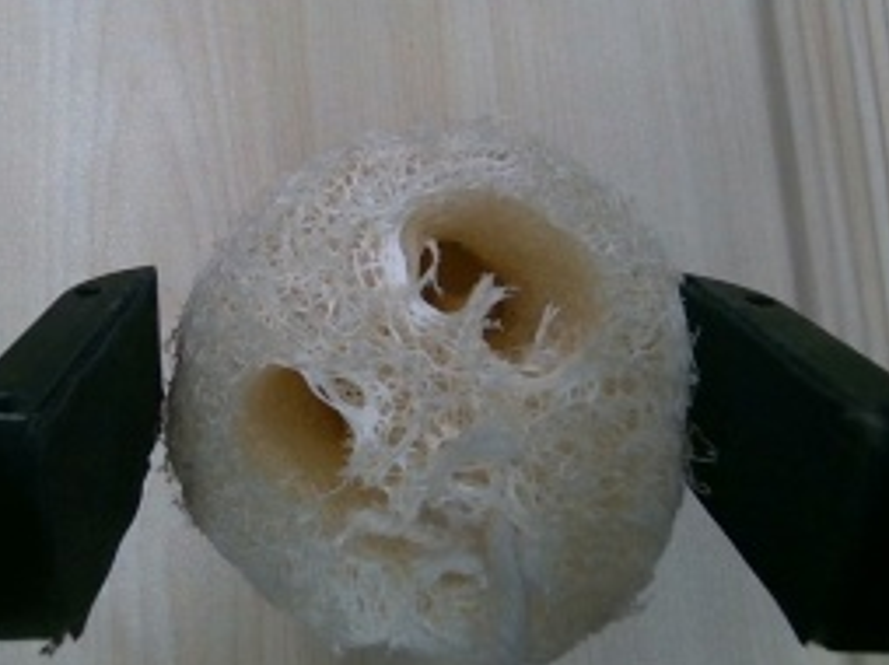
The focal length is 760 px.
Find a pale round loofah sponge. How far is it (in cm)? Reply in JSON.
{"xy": [425, 407], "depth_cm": 7.7}
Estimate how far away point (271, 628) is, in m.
0.16
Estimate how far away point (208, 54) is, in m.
0.17
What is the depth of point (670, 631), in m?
0.16
